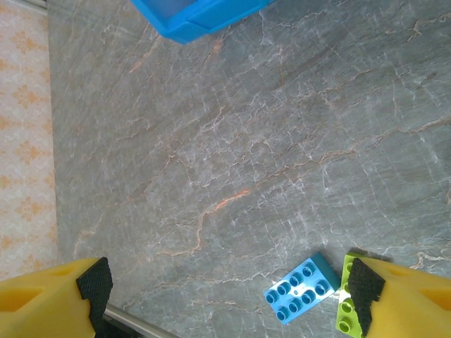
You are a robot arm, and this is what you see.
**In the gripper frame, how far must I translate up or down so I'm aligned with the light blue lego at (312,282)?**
11.1 cm down

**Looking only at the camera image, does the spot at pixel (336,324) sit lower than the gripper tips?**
yes

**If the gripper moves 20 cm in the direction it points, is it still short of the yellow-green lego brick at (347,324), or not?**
no

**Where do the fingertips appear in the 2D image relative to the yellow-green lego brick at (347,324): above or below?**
above

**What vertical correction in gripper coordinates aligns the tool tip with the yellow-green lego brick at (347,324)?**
13.3 cm down

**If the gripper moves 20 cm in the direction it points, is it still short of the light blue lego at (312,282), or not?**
no

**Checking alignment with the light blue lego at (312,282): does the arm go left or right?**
right

